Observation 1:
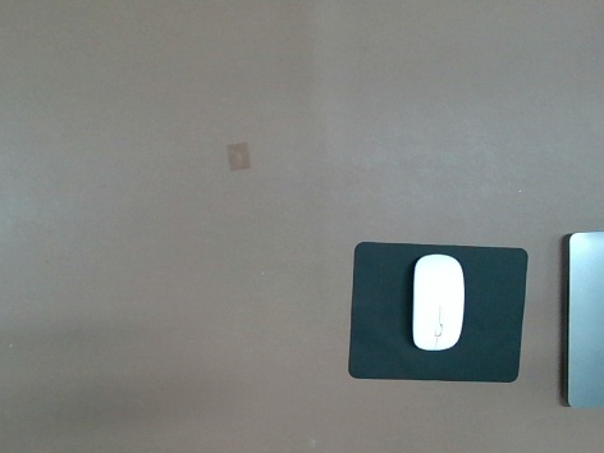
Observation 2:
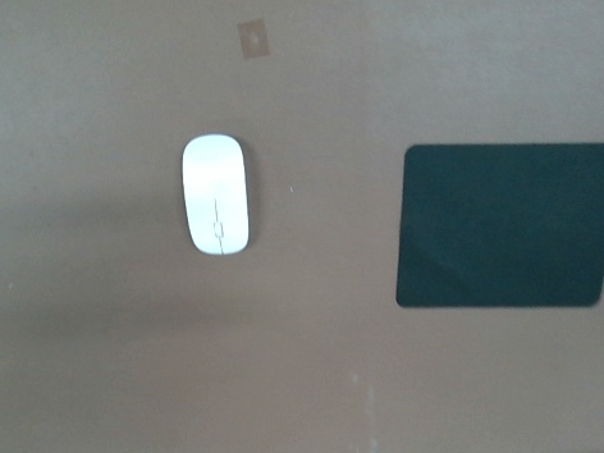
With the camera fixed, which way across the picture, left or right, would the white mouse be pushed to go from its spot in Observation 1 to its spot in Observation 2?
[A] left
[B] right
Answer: A
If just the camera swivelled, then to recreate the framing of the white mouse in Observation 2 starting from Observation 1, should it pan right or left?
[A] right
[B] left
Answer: A
